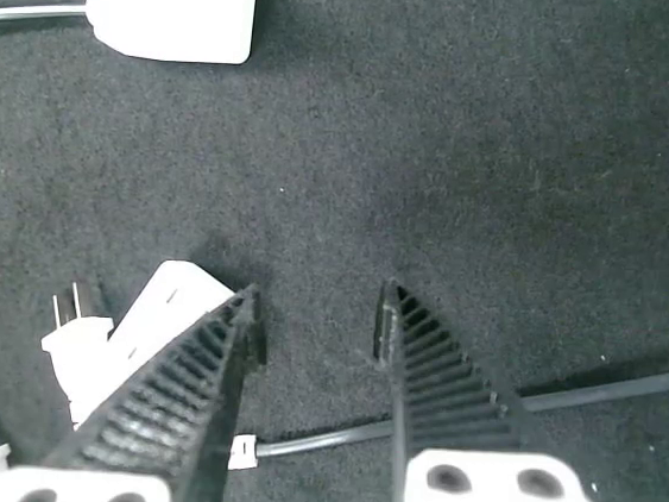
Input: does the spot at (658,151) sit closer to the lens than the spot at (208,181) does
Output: Yes
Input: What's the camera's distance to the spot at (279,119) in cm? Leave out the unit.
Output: 17.4
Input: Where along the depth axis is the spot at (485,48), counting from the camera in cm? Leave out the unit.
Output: 16.2
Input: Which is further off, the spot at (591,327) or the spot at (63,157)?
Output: spot at (63,157)
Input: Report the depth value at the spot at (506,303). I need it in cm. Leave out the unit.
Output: 16.2
